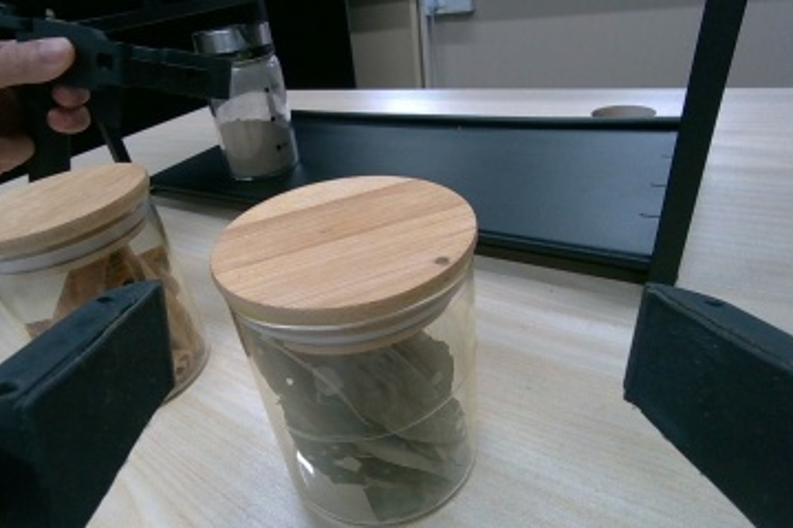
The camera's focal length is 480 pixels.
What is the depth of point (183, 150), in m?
0.558
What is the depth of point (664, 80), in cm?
149.0
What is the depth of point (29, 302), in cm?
17.4
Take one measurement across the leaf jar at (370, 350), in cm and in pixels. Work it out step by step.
True size ≈ 6.8 cm
Edges: (245, 350), (474, 350)
Apparent size = 474 - 245 = 229 px
